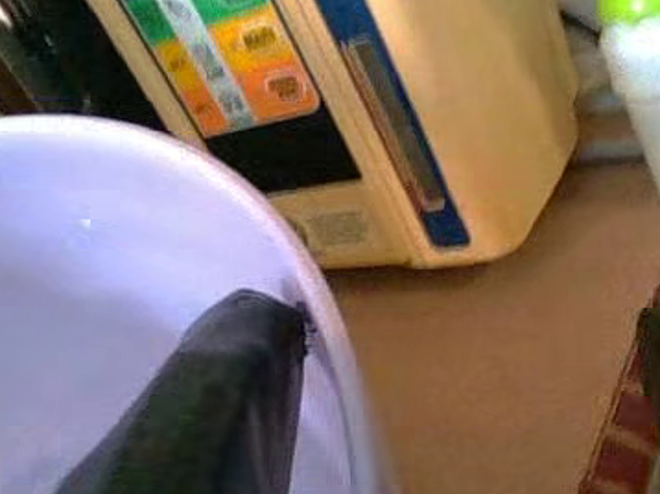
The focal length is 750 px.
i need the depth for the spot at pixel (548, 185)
30.1 cm
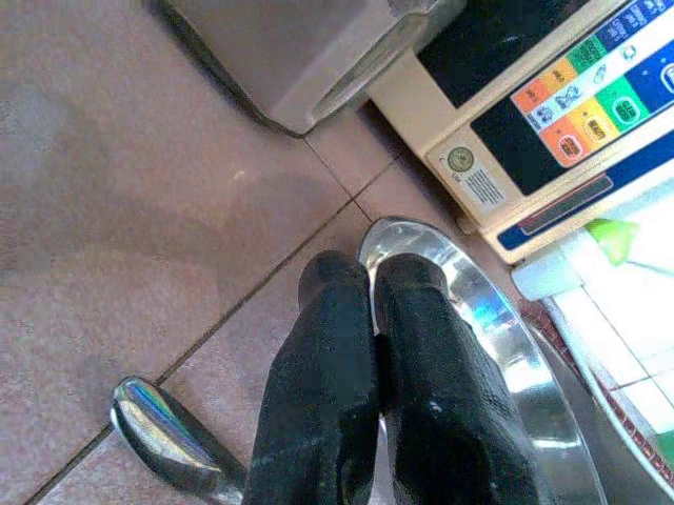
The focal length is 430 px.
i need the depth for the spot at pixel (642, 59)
26.4 cm
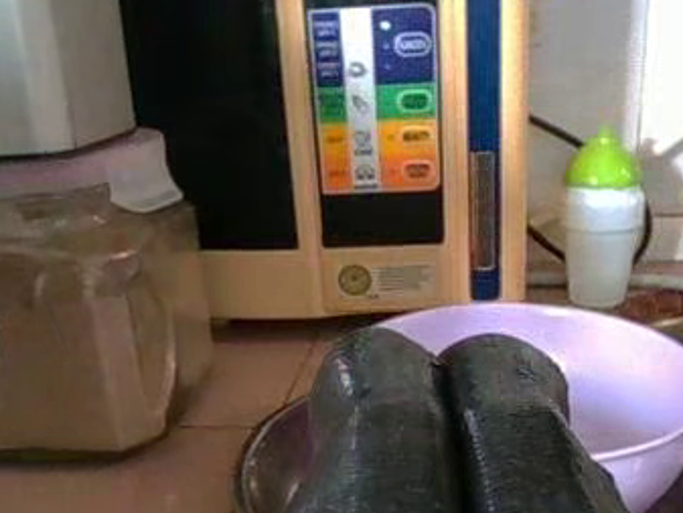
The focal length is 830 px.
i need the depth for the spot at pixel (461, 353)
9.6 cm
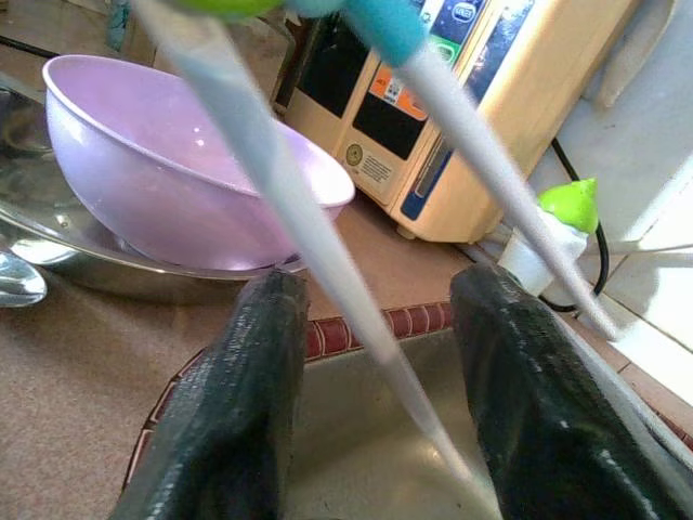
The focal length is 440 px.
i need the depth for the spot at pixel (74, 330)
15.2 cm
